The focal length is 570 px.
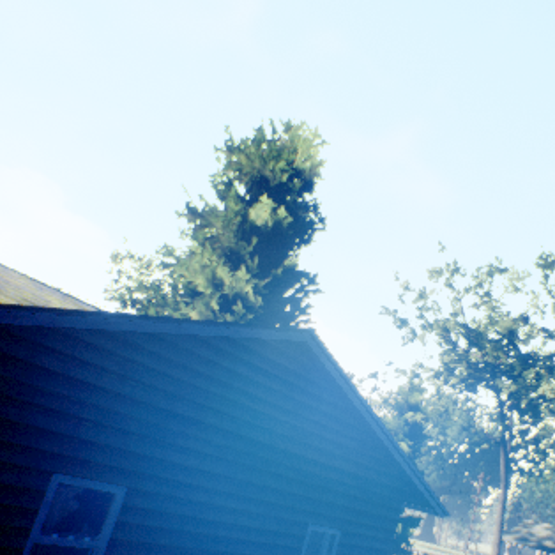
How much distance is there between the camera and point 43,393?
7199 mm

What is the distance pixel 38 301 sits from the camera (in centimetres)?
1066

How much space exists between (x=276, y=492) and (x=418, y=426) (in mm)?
41099

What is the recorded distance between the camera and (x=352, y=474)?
11.2 m

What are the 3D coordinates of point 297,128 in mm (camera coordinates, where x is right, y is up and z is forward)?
(1169, 6913, 28320)

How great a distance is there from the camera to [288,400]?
10.0 meters

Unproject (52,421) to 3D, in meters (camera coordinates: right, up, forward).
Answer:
(-2.71, -1.80, 7.23)

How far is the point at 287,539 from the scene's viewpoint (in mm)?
9802

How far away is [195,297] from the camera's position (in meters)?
24.4

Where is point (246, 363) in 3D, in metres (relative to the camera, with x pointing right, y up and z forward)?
(-0.47, -1.44, 9.39)

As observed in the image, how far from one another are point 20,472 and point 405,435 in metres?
45.0

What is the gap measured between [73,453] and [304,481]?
4.44m

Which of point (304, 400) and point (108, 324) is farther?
point (304, 400)

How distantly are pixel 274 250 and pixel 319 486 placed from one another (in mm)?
16644

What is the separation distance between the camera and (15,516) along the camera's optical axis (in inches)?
270

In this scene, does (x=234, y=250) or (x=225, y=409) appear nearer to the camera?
(x=225, y=409)

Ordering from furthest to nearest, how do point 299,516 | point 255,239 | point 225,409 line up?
1. point 255,239
2. point 299,516
3. point 225,409

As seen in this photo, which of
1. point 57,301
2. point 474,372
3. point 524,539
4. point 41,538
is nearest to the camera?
point 41,538

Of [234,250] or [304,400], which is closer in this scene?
[304,400]

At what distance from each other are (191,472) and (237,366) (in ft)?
5.90

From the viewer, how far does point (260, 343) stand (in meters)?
9.62

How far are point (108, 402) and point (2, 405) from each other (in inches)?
49.5

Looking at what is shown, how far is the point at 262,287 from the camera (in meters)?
25.1
